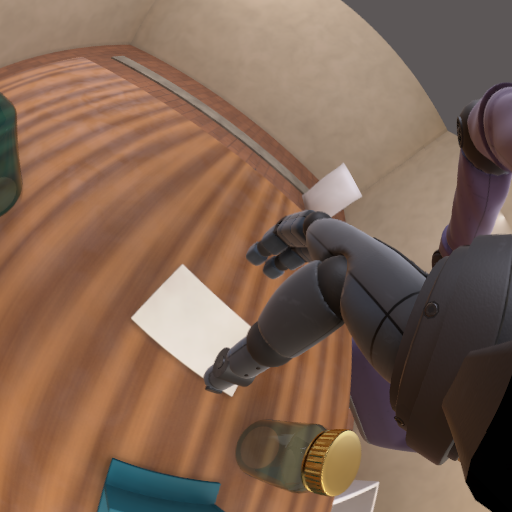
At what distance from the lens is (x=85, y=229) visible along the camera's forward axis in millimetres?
163

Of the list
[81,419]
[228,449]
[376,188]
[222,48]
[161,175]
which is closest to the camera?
[81,419]

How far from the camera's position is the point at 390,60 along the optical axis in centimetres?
164.8

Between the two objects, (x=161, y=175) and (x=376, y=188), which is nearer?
(x=161, y=175)

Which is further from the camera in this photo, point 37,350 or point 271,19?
point 271,19

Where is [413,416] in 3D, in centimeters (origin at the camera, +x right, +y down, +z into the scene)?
(3.2, 3.3, 2.7)

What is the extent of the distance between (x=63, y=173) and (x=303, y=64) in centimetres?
320.8

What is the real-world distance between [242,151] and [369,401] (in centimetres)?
228.3

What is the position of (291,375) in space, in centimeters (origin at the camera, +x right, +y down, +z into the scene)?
(4.4, 14.7, 23.9)

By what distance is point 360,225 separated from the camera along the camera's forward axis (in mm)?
2818

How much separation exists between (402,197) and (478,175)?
2831 millimetres

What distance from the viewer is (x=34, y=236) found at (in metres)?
0.124

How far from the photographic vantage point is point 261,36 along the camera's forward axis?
1.847m

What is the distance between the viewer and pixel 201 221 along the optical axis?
0.868 feet

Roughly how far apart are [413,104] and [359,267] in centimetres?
360.7

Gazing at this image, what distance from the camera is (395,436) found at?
33.9 cm

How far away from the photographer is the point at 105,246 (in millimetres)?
172

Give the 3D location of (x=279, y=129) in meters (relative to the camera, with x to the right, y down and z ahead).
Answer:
(0.347, -1.866, 2.839)

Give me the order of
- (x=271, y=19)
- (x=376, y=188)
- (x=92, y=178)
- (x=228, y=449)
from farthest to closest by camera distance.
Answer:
(x=376, y=188) → (x=271, y=19) → (x=92, y=178) → (x=228, y=449)

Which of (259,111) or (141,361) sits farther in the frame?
(259,111)

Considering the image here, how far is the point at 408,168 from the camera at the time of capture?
248.7 centimetres

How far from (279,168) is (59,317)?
2.577 metres

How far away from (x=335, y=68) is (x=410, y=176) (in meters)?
1.802
